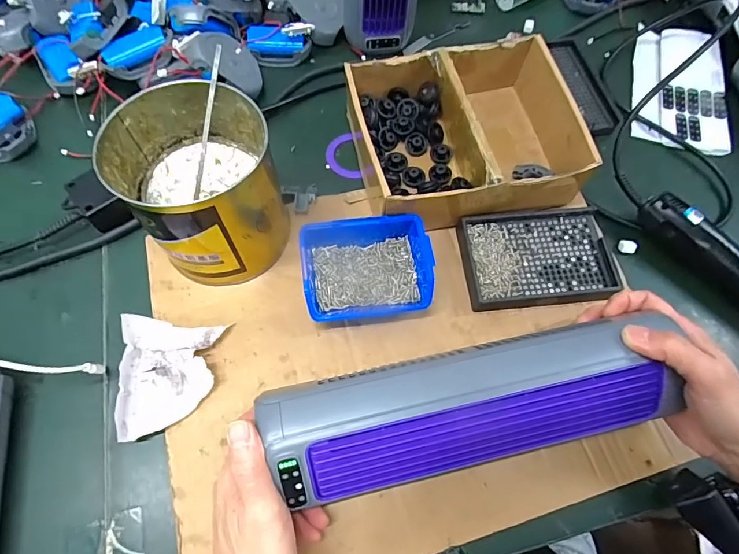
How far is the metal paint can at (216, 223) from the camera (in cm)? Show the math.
Edges: (197, 80), (199, 283)
Actual size ~ 17.5 cm
Size in pixels = sqrt((199 - 197)**2 + (283 - 80)**2) = 203 px
Focal length ~ 430 px
Depth = focal length * actual size / size in pixels = 430 * 17.5 / 203 = 37.1 cm
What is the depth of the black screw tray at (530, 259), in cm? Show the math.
Edges: (463, 267), (612, 253)
Actual size ~ 14.5 cm
Size in pixels = sqrt((612 - 463)**2 + (267 - 253)**2) = 150 px
Depth = focal length * actual size / size in pixels = 430 * 14.5 / 150 = 41.6 cm
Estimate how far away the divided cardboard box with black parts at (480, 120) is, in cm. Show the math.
Edges: (356, 154), (581, 112)
Actual size ~ 22.8 cm
Size in pixels = sqrt((581 - 356)**2 + (154 - 112)**2) = 229 px
Depth = focal length * actual size / size in pixels = 430 * 22.8 / 229 = 42.8 cm
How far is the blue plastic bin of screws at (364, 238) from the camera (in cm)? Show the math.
Edges: (301, 266), (435, 266)
Actual size ~ 12.0 cm
Size in pixels = 435 - 301 = 134 px
Depth = focal length * actual size / size in pixels = 430 * 12.0 / 134 = 38.5 cm
